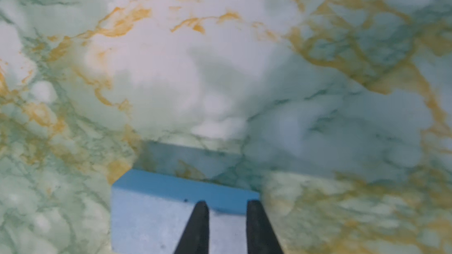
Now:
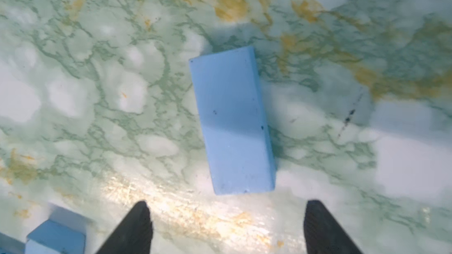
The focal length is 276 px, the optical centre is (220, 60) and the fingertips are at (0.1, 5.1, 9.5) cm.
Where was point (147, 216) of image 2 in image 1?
out of view
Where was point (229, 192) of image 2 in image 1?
out of view
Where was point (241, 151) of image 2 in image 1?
out of view
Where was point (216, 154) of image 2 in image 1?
out of view
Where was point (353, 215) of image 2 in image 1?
out of view
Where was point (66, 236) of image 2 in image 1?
out of view
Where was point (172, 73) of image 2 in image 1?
[78, 240]
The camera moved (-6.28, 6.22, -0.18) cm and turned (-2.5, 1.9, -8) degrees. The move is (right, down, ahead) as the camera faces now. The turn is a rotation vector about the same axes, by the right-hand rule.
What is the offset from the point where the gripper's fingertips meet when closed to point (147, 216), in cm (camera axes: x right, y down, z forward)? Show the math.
Match in image 1: out of view, so can't triangulate
Estimated depth ≈ 8.6 cm
Right of the camera ≈ -2.3 cm
Down from the camera ≈ 4.6 cm
From the fingertips = (right, down, depth) − fingertips = (-2.3, 4.6, 8.6) − (0.1, 5.1, 9.5) = (-2.4, -0.5, -0.9) cm
Is that point where the fingertips would close? maybe
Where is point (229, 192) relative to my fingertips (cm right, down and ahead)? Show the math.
Match in image 1: out of view, so can't triangulate
Estimated depth ≈ 12.5 cm
Right of the camera ≈ 0.4 cm
Down from the camera ≈ 5.6 cm
From the fingertips = (right, down, depth) − fingertips = (0.4, 5.6, 12.5) − (0.1, 5.1, 9.5) = (0.3, 0.5, 3.0) cm
Is that point where the fingertips would close? no
